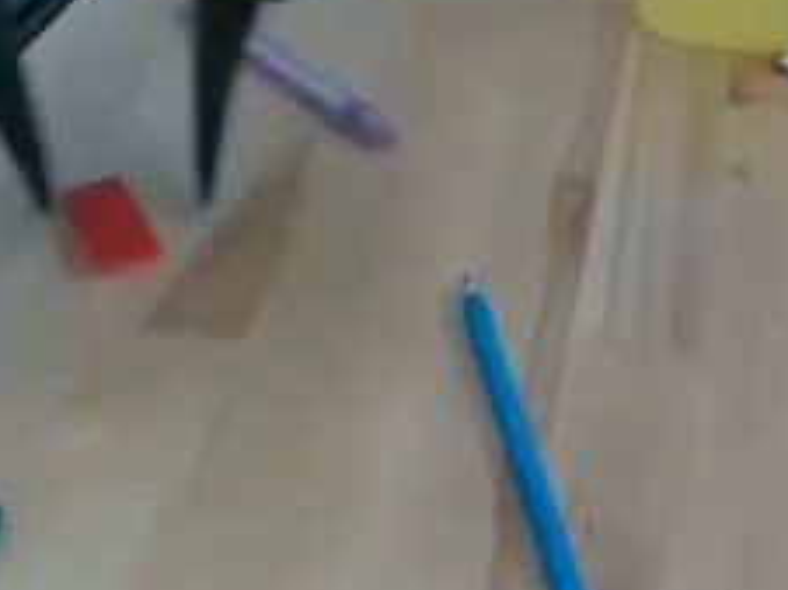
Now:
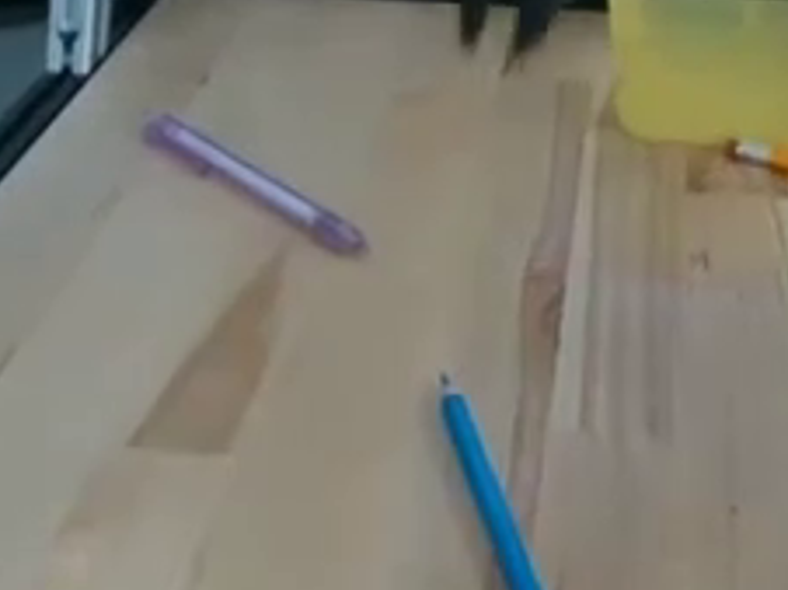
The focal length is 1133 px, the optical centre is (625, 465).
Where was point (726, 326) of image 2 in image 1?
[759, 243]
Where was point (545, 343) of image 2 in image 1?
[572, 249]
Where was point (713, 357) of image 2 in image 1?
[743, 274]
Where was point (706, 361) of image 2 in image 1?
[736, 277]
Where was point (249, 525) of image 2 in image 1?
[259, 413]
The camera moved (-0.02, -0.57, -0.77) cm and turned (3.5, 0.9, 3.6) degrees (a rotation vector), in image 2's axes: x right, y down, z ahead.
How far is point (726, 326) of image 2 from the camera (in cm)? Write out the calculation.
Match in image 1: (759, 243)
Lens distortion: small
Without the rotation = (759, 243) rotated by (-3.5, -0.9, -3.6) degrees = (728, 307)
Shift in y = 307 - 326 = -19 px
Pixels from centre = 307 - 465 = -158 px
Depth = (focal length * move down - pixels from centre * move ahead) / shift = (1133 * (-0.57) - (-158) * (-0.77)) / (-19) = (-645.81 - 121.66) / (-19) = -767.47 / (-19) = 40.4 cm
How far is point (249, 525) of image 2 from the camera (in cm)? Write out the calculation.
Match in image 1: (259, 413)
Lens distortion: small
Without the rotation = (259, 413) rotated by (-3.5, -0.9, -3.6) degrees = (239, 506)
Shift in y = 506 - 525 = -19 px
Pixels from centre = 506 - 465 = 41 px
Depth = (focal length * move down - pixels from centre * move ahead) / shift = (1133 * (-0.57) - 41 * (-0.77)) / (-19) = (-645.81 - (-31.57)) / (-19) = -614.24 / (-19) = 32.3 cm
